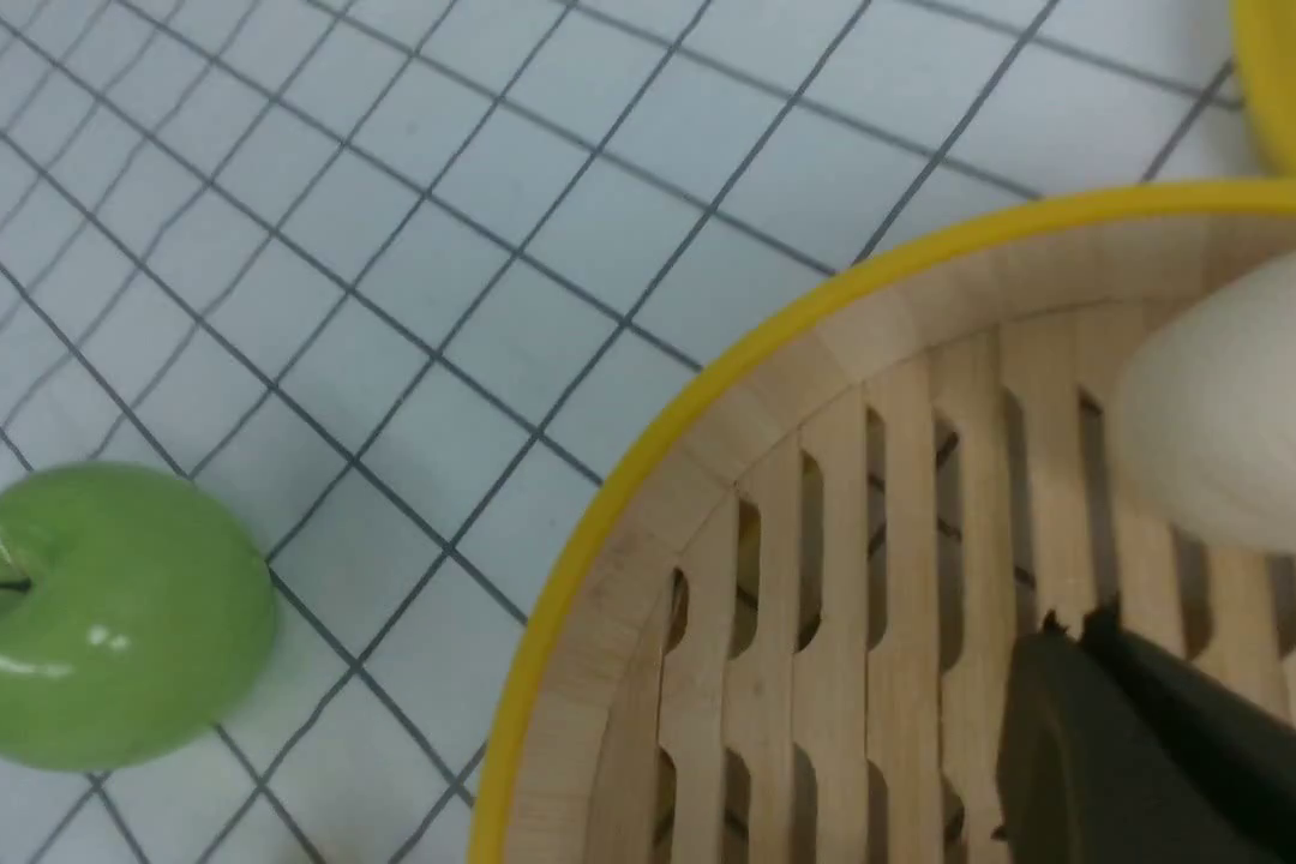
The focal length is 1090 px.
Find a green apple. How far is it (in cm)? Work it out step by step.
Location: (99, 622)
Endpoints: (98, 463), (98, 769)
Apparent span = 769 − 463 = 306 px
Physical span ≈ 7.8 cm
Distance from the camera = focal length × physical span / apparent span = 1090 × 7.8 / 306 = 27.8 cm
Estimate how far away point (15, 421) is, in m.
0.427
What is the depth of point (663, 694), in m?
0.227
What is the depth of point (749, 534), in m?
0.239
